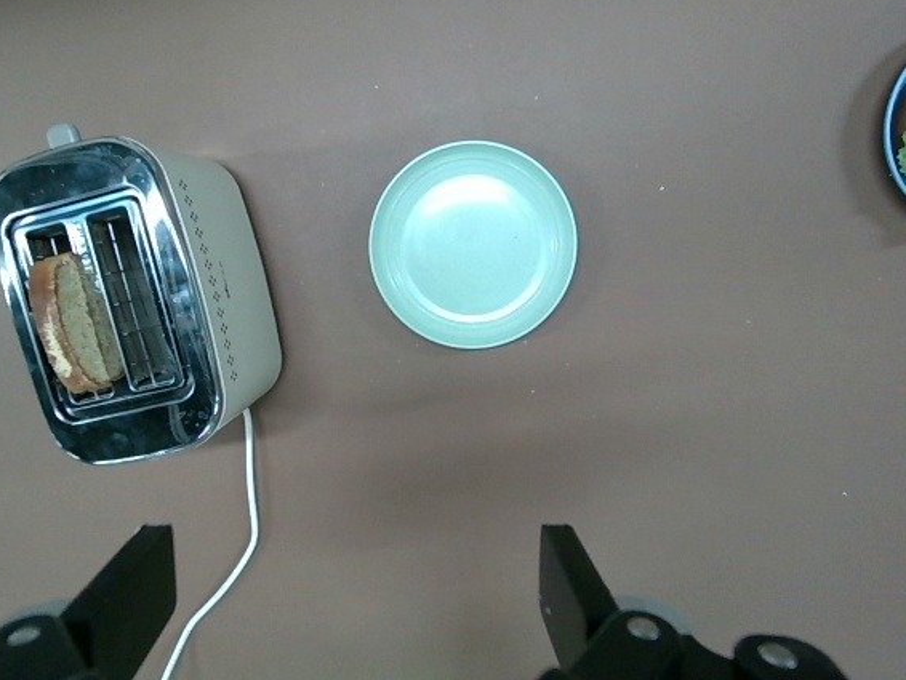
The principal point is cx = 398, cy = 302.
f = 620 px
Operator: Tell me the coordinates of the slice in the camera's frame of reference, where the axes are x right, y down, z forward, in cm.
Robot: -23.8, 0.1, 44.3
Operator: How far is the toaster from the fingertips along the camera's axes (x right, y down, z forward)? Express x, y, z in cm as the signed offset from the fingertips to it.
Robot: -17.2, -12.4, 29.7
